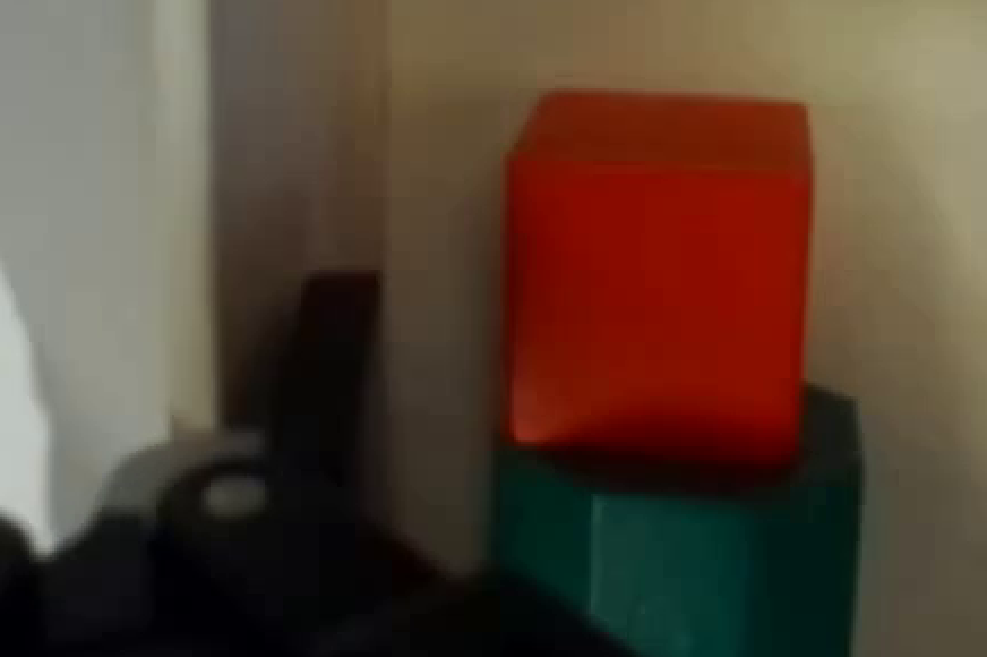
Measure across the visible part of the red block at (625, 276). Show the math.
Real size ≈ 3.0 cm
Edge pixels: (507, 271), (804, 285)
Apparent size = √((804 - 507)² + (285 - 271)²) = 297 px
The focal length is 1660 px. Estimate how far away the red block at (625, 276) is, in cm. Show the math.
Distance from the camera = focal length × real size / apparent size = 1660 × 3.0 / 297 = 16.8 cm
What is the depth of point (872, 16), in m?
0.188
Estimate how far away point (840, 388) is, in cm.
19.8
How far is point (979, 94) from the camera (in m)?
0.188
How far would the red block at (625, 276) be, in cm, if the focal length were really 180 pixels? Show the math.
Distance from the camera = focal length × real size / apparent size = 180 × 3.0 / 297 = 1.8 cm
